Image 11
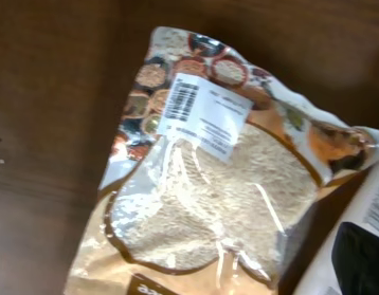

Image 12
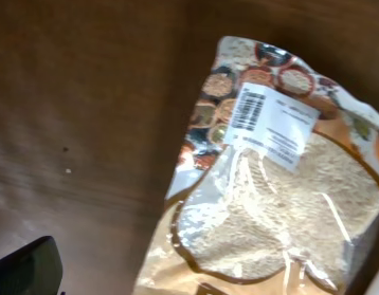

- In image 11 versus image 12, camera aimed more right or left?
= right
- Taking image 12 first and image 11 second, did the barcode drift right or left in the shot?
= left
